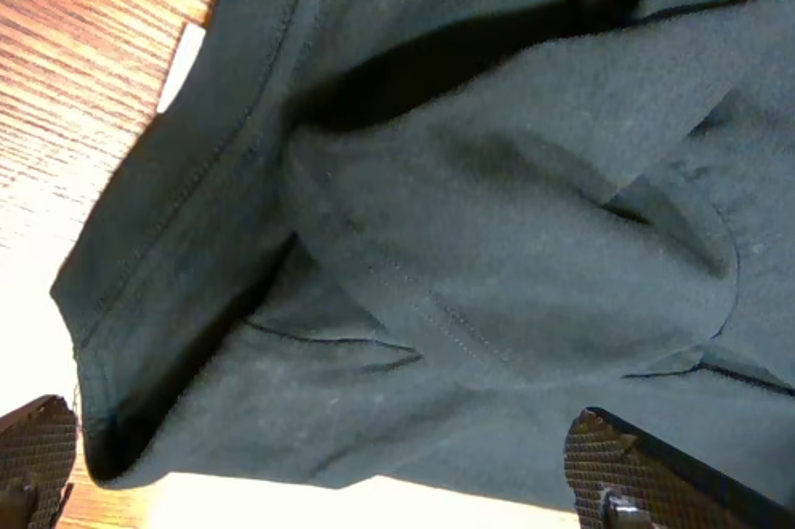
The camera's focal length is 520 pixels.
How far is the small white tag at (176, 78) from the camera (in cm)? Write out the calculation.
Real span ≈ 2.4 cm
Opposite edges: (166, 109), (196, 24)
Apparent span = √((196 − 166)² + (109 − 24)²) = 90 px
Depth = focal length × real span ÷ apparent span = 520 × 2.4 ÷ 90 = 13.9 cm
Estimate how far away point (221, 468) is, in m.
0.210
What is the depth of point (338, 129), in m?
0.149
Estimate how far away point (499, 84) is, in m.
0.141
